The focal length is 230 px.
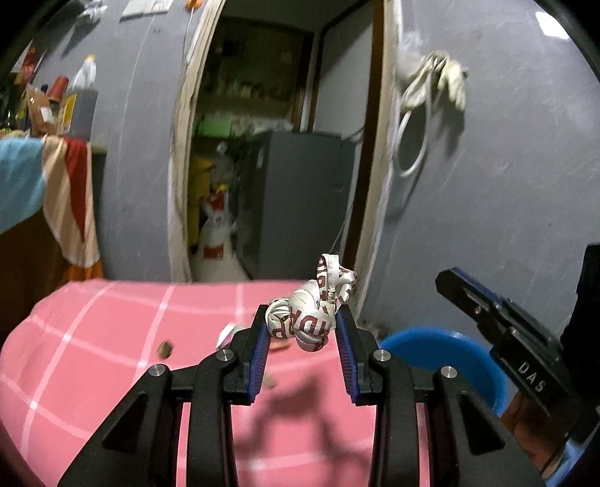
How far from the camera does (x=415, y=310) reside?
0.824m

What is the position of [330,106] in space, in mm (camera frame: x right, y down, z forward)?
(208, -1028, 1381)

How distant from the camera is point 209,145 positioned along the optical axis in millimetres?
1466

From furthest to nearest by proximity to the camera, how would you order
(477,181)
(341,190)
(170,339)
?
(341,190), (477,181), (170,339)

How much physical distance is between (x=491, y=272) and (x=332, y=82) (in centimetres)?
156.9

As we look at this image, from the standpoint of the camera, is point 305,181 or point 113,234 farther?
point 305,181

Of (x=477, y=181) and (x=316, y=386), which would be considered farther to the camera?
(x=477, y=181)

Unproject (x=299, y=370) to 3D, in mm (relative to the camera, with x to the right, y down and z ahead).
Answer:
(-2, 115, 203)

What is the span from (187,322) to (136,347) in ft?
0.243

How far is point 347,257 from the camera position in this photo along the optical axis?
1017 mm

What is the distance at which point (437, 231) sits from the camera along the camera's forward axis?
0.726m

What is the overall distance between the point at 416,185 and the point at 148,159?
92.2 centimetres

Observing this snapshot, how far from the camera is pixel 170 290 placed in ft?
0.967

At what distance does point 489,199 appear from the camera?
0.519 metres

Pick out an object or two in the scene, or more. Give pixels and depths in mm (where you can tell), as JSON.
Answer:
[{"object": "white paper scrap", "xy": [227, 333]}, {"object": "grey cabinet", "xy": [300, 199], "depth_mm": 1110}, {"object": "doorway", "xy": [278, 150], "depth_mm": 962}, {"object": "blue bin", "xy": [443, 356], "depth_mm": 380}, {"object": "pink checked tablecloth", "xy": [113, 337], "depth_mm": 180}]

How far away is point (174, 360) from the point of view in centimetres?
18.9

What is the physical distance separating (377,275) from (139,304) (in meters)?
0.918

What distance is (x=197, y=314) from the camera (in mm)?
265
